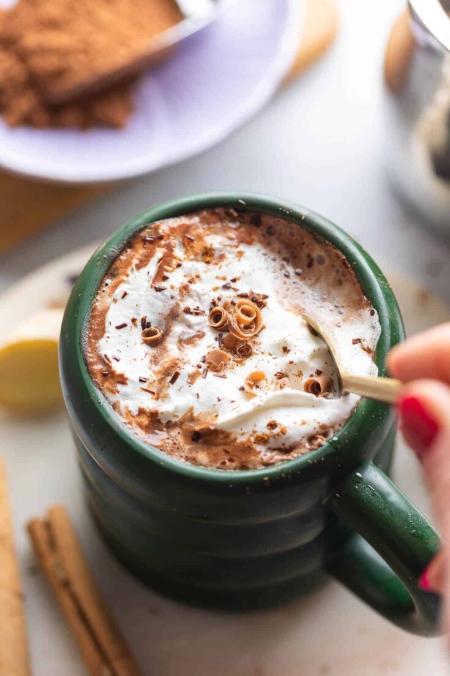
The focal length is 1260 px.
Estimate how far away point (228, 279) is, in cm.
34.8
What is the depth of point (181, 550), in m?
0.341
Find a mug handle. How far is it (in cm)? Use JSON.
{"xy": [386, 550], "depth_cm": 30.8}
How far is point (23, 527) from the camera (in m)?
0.396
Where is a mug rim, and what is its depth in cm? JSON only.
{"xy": [251, 205], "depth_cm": 35.5}
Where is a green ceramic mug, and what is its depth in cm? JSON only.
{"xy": [256, 504], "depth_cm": 31.2}
